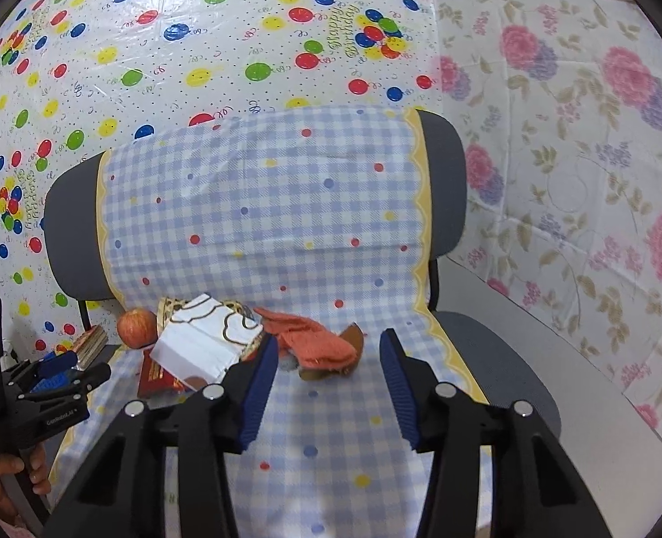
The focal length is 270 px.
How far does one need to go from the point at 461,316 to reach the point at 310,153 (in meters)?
0.362

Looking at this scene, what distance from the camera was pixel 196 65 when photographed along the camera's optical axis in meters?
0.379

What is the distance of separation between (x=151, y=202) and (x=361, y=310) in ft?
1.293

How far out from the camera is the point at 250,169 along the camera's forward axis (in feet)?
1.235

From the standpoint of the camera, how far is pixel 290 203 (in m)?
0.396

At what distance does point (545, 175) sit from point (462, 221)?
21.7cm

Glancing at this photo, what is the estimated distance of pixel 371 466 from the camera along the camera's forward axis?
0.708 ft

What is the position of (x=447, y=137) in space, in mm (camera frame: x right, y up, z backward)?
(200, 226, -401)

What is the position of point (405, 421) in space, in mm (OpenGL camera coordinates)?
(24, -49, -76)

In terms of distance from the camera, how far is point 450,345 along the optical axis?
1.194 feet

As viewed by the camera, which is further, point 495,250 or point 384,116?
point 495,250

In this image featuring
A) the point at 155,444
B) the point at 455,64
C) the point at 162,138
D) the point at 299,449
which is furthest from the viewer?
the point at 455,64

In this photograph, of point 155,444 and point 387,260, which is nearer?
point 155,444

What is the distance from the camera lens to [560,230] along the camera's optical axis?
38.2cm

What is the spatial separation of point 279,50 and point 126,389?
0.669m

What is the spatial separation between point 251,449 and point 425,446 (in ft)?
0.786

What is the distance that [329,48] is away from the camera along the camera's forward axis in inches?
17.63

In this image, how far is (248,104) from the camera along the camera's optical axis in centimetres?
45.7

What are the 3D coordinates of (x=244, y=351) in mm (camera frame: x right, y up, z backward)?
(-110, -105, -328)

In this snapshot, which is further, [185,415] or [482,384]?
[482,384]

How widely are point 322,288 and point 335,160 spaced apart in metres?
0.206

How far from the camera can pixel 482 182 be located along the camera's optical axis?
0.556 m

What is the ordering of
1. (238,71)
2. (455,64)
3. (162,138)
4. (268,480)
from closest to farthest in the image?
(268,480), (162,138), (238,71), (455,64)
